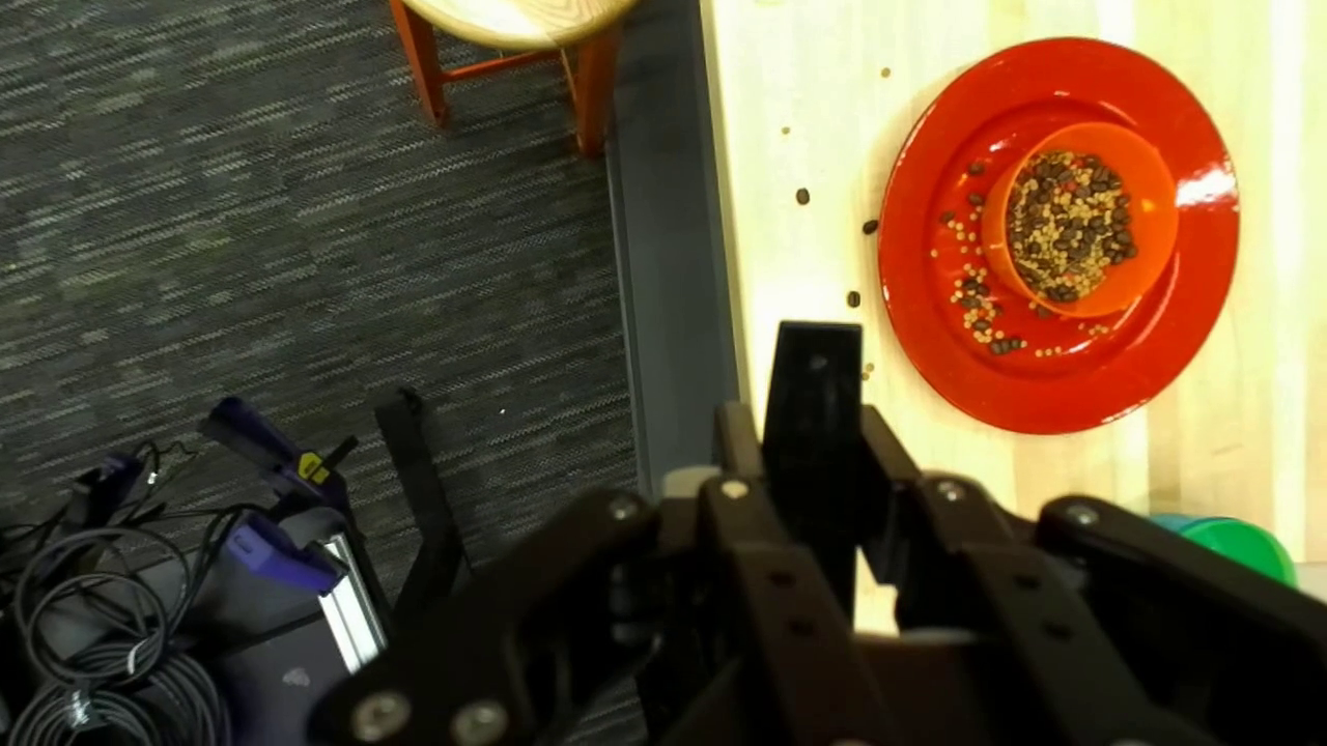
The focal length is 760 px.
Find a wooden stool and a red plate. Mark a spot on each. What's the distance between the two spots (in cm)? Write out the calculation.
Wooden stool: pixel (587, 29), depth ≈ 77.8 cm
Red plate: pixel (1052, 84), depth ≈ 49.6 cm
Difference across the image ≈ 37.0 cm
Depth difference = 77.8 - 49.6 = 28.2 cm
Total distance = sqrt(difference across the image^2 + depth difference^2) = sqrt(37.0^2 + 28.2^2) = 46.5 cm
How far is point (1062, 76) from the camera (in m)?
0.49
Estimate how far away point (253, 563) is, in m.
0.51
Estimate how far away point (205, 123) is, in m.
1.37
